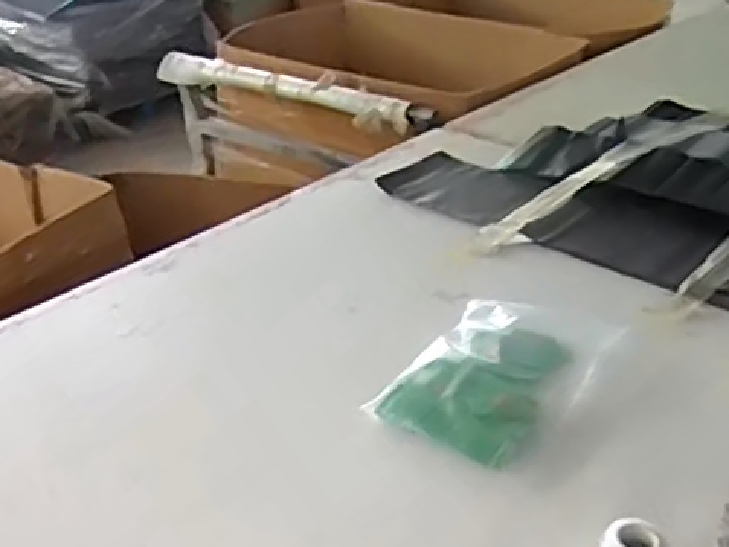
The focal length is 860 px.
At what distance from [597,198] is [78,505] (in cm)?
107.5

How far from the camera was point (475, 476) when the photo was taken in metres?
0.936

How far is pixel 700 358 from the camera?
3.627 feet

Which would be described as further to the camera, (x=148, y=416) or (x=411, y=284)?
(x=411, y=284)

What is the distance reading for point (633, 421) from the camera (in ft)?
3.425

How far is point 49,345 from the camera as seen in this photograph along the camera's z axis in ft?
3.738

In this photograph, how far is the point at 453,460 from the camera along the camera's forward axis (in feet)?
3.129

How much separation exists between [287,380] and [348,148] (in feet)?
4.712

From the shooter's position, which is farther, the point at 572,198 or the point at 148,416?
the point at 572,198

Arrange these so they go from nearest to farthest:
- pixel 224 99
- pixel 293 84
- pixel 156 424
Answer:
pixel 156 424
pixel 293 84
pixel 224 99

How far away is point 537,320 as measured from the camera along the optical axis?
45.83 inches

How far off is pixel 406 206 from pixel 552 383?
0.580m

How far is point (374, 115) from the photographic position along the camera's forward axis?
7.121 feet

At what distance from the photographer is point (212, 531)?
86.3cm

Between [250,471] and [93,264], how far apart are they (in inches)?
34.04

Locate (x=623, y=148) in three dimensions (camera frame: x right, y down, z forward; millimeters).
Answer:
(507, -245, 1704)

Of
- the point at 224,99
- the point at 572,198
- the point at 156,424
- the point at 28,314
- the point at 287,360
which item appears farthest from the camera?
the point at 224,99

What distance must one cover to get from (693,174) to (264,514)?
1.226m

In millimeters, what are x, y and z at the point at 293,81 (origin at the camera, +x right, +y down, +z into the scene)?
(-194, -526, 2374)

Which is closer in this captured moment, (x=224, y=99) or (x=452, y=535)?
(x=452, y=535)

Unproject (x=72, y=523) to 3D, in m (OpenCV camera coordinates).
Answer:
(-0.294, 0.252, 0.862)

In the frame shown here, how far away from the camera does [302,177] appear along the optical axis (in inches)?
102.11

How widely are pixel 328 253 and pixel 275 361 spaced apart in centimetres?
27.0
